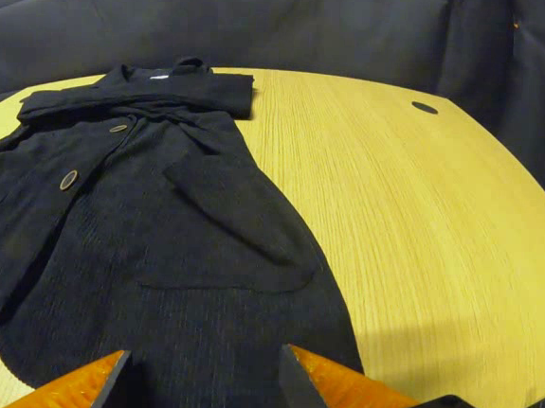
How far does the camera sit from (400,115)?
0.476 m

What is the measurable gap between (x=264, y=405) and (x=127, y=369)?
7.1 centimetres

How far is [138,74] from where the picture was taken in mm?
556

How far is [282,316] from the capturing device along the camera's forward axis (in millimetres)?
169

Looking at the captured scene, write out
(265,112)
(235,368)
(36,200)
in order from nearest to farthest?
(235,368) → (36,200) → (265,112)

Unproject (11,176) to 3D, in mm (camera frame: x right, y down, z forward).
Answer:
(-265, -46, 243)

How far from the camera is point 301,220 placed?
23.3 cm

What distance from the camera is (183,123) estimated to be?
0.338 m

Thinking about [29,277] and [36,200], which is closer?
[29,277]

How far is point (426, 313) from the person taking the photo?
181 mm

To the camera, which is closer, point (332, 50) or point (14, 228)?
point (14, 228)

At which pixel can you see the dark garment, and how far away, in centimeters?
(127,258), 18.5 centimeters

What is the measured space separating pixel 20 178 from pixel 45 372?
0.230m

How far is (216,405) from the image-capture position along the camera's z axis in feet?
0.395

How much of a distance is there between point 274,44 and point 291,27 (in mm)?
64

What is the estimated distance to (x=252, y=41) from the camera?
2.123ft

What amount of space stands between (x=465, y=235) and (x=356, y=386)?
0.217 m

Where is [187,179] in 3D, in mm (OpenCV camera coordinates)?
(-69, -25, 252)
